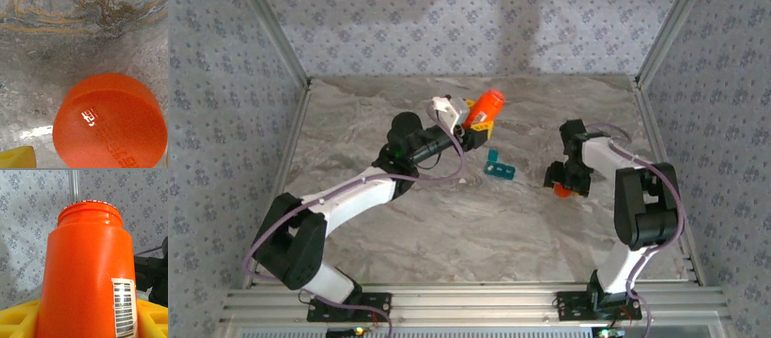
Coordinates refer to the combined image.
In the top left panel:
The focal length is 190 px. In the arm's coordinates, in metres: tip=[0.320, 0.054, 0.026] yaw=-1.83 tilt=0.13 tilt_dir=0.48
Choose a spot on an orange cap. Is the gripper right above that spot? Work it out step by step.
Orange cap: pixel (109, 124)
Going straight down, the gripper lands at: (101, 153)
Offset right in the picture ≈ 0.005 m
Offset up in the picture ≈ 0.020 m
Picture right, in the arm's axes = (cos(yaw), sin(yaw)) = (cos(-1.83), sin(-1.83)) = (-0.256, -0.967)
Picture up, in the arm's axes = (-sin(yaw), cos(yaw)) = (0.967, -0.256)
Move = offset right × picture right + offset up × picture up = 0.005 × (-0.256, -0.967) + 0.020 × (0.967, -0.256) = (0.018, -0.010) m
Goal = tip + move = (0.320, 0.054) + (0.018, -0.010) = (0.338, 0.044) m
Distance to move = √(0.018² + (-0.010)²) = 0.021 m
Lined up (within 0.02 m)? 0.021 ≥ 0.02, so no
